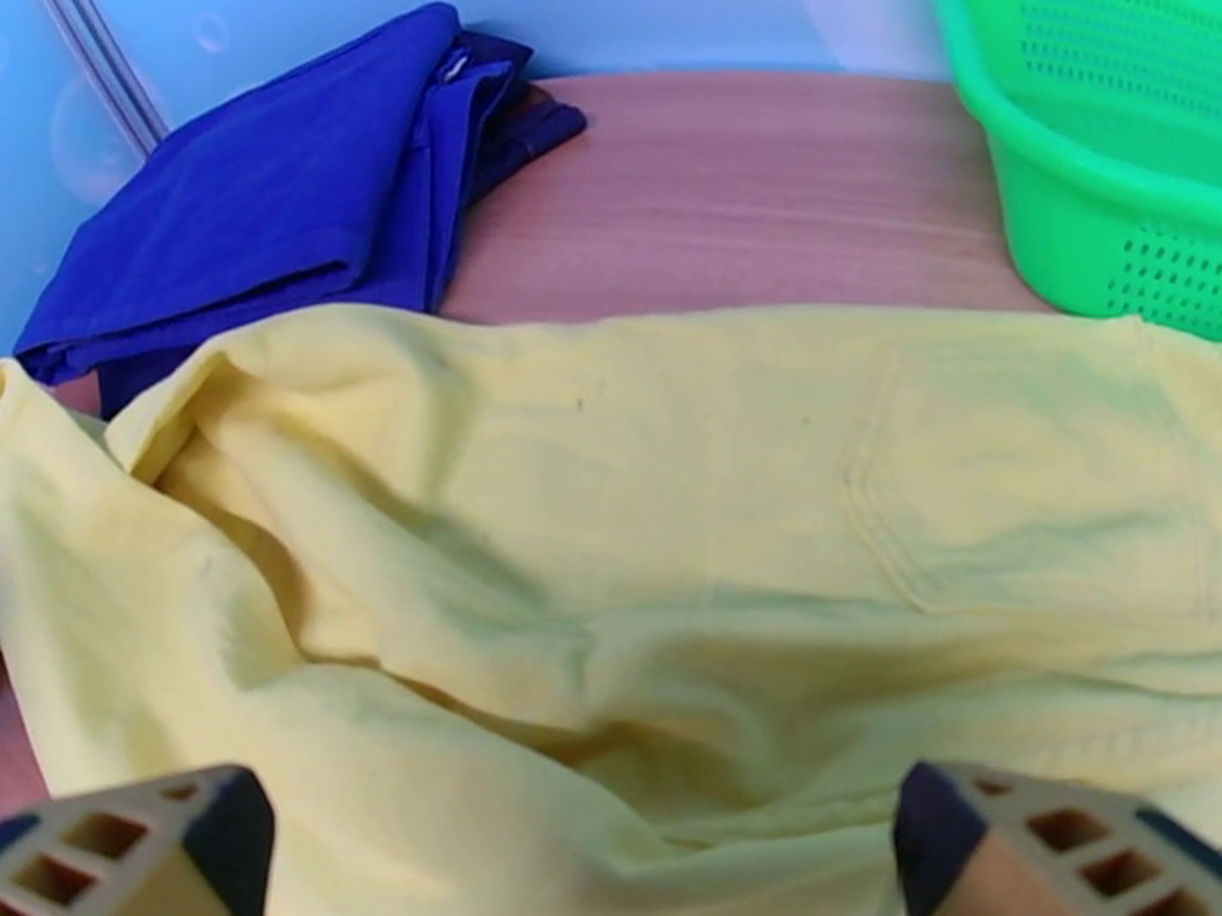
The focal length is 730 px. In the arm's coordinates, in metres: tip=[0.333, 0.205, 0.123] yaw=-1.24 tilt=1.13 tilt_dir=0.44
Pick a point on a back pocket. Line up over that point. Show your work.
Back pocket: at (1036, 483)
Where the gripper would land: (668, 855)
Offset right in the picture ~ 0.126 m
Offset up in the picture ~ 0.099 m
Picture right, in the arm's axes = (cos(yaw), sin(yaw)) = (cos(-1.24), sin(-1.24)) = (0.325, -0.946)
Picture up, in the arm's axes = (-sin(yaw), cos(yaw)) = (0.946, 0.325)
Move = offset right * picture right + offset up * picture up = 0.126 * (0.325, -0.946) + 0.099 * (0.946, 0.325) = (0.135, -0.087) m
Goal = tip + move = (0.333, 0.205) + (0.135, -0.087) = (0.468, 0.118) m
Distance to move = sqrt(0.135**2 + (-0.087)**2) = 0.161 m
Lined up before the move (within 0.02 m)? 0.161 >= 0.02, so no
